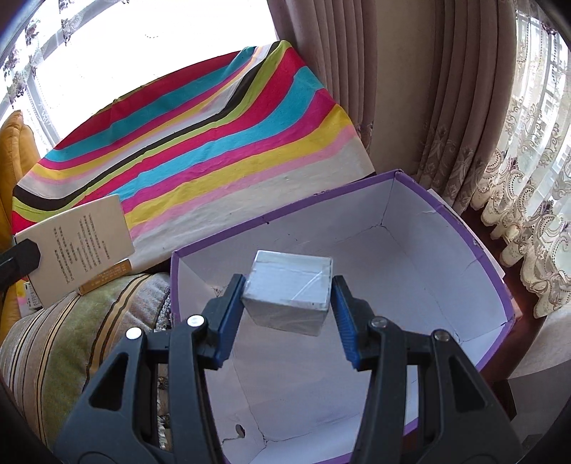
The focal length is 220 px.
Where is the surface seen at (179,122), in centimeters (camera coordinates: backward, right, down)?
(-50.6, -30.1, -27.2)

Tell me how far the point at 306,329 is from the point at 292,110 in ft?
1.186

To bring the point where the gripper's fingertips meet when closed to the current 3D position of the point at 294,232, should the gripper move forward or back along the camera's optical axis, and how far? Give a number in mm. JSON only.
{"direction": "forward", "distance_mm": 145}

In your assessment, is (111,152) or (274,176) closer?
(274,176)

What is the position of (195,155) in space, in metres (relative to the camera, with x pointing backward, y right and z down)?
(-0.358, -0.168, -0.120)

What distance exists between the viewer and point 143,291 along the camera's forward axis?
18.1cm

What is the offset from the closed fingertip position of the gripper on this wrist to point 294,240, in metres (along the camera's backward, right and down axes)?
(-0.158, 0.006, -0.012)

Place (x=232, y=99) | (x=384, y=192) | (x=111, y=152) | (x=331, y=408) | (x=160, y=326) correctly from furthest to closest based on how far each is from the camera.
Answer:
(x=111, y=152) > (x=232, y=99) > (x=384, y=192) > (x=331, y=408) > (x=160, y=326)

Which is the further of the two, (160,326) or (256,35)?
(256,35)

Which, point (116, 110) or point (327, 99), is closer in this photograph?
point (327, 99)

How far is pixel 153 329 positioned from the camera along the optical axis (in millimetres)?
152

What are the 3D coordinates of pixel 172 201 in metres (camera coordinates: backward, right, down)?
(-0.283, -0.168, -0.029)

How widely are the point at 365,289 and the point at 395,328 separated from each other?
221 millimetres

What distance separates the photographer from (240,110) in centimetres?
43.8

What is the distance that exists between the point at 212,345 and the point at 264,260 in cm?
5.7

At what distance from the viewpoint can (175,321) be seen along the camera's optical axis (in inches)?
6.59

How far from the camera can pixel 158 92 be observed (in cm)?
51.6

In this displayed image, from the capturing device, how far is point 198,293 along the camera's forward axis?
0.244 meters

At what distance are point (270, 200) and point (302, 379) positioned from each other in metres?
0.221

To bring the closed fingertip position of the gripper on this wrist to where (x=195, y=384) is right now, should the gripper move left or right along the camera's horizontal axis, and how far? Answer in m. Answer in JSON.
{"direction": "left", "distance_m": 0.028}

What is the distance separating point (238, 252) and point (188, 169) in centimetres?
17.9

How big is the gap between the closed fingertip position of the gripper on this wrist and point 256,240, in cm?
13.5

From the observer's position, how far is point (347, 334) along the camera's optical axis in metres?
0.079

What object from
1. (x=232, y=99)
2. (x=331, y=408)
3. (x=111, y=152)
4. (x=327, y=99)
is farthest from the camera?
(x=111, y=152)

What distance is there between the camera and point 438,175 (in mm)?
761

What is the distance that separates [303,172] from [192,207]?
0.155 metres

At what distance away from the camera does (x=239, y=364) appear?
23.2cm
